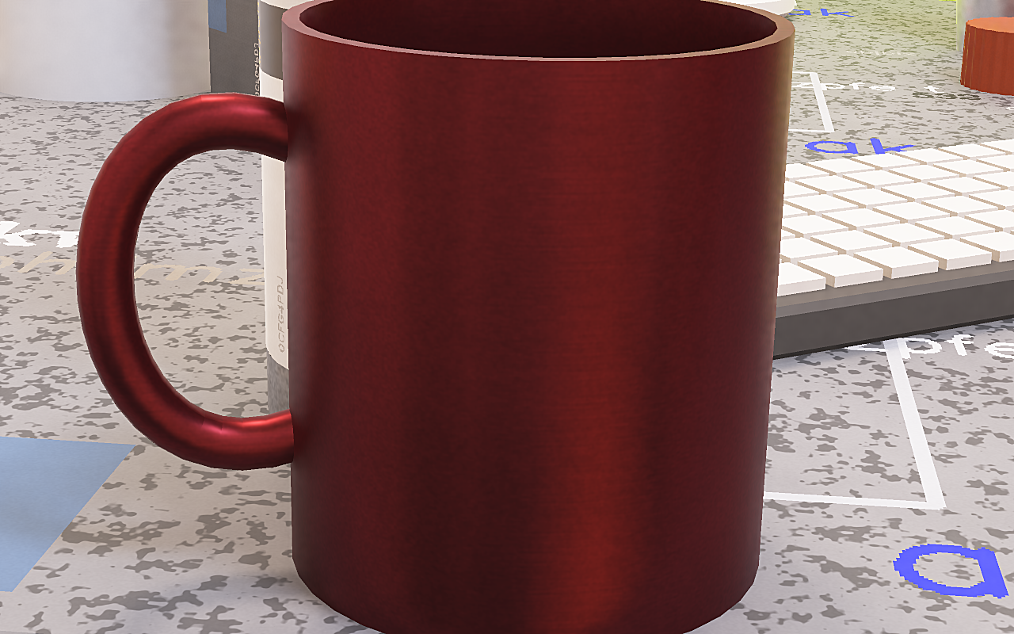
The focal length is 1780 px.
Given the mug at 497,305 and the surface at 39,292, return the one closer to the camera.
mug at 497,305
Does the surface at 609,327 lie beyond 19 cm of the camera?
yes
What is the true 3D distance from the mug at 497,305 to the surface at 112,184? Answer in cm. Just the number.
7.2
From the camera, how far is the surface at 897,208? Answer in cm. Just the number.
53.1
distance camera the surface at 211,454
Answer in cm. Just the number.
32.0
